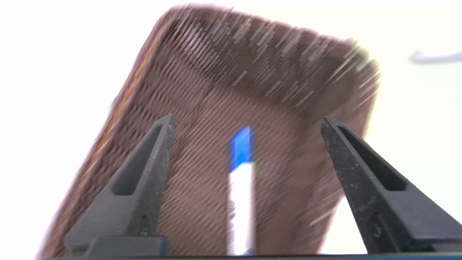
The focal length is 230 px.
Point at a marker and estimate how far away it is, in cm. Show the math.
Location: (241, 202)
Endpoints: (228, 191), (253, 191)
Apparent span = 253 - 228 = 25 px
True span: about 2.9 cm
Distance = focal length * true span / apparent span = 230 * 2.9 / 25 = 26.7 cm
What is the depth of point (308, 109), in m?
0.240
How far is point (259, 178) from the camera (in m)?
0.257
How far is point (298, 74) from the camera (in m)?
0.214
